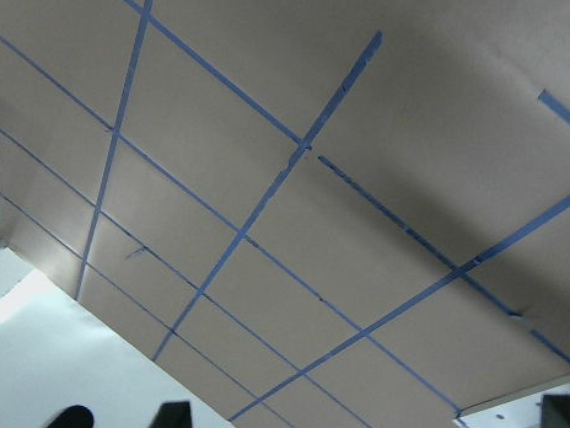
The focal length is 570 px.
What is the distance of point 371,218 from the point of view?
2.278 ft

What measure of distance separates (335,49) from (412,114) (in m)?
0.100

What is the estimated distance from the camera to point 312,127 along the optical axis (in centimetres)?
64.9

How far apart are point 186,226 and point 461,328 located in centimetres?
45.7

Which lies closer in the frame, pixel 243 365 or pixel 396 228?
pixel 396 228

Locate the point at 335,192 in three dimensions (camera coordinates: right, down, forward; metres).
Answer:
(0.063, -0.026, 0.699)

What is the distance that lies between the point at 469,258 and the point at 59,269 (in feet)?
3.379

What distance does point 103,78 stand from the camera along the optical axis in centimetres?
79.8

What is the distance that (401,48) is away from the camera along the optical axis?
526 mm

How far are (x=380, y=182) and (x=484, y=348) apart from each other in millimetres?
277

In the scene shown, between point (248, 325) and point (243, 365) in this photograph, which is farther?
point (243, 365)

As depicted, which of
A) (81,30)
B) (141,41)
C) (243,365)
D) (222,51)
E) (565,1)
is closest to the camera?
(565,1)

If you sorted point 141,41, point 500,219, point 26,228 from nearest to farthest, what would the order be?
point 500,219, point 141,41, point 26,228

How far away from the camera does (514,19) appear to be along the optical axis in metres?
0.453

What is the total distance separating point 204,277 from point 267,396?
350 mm

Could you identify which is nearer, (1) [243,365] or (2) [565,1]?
(2) [565,1]

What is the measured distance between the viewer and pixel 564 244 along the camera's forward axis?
1.862ft

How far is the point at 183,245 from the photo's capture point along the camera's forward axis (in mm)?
981

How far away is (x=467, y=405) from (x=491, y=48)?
1.874 ft

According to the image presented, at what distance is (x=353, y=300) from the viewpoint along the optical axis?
2.711ft

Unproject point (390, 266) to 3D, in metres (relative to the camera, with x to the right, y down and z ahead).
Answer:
(0.136, 0.068, 0.734)

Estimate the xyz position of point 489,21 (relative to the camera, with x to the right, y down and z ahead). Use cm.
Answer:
(17.1, -16.1, 46.5)

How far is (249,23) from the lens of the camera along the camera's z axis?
1.973ft
